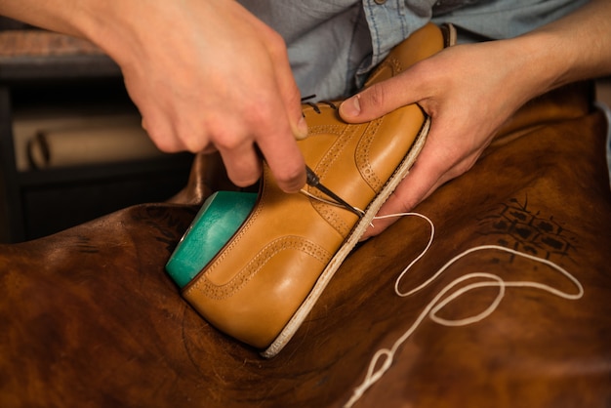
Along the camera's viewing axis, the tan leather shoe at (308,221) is 65.7 cm out.
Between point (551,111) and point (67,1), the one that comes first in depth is point (67,1).
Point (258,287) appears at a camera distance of 64.0 cm.
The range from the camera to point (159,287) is 64.0 cm.
